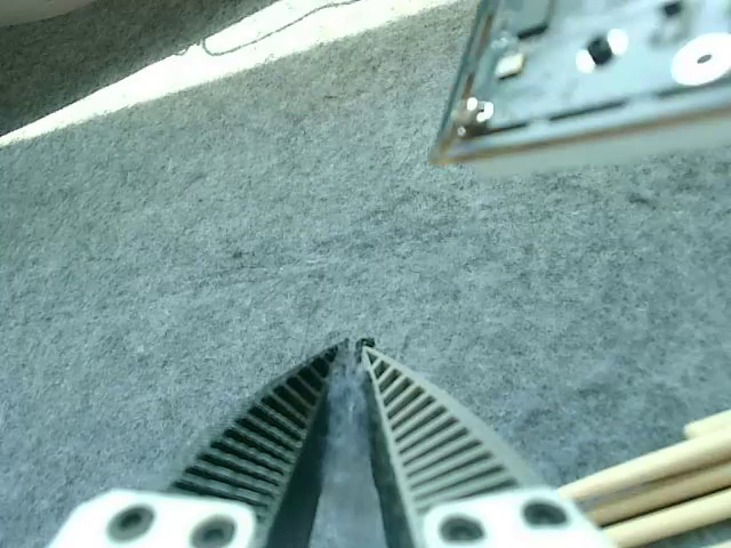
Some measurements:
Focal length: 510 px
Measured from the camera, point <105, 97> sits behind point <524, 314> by 18.3 cm.
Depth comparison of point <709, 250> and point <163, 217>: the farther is point <163, 217>.
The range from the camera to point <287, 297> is 21.9 cm.
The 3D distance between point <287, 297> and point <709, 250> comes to 15.3 cm.
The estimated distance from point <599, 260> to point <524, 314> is 3.0 cm.
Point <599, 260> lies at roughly 17.3 cm from the camera.
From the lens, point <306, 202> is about 23.8 cm away.
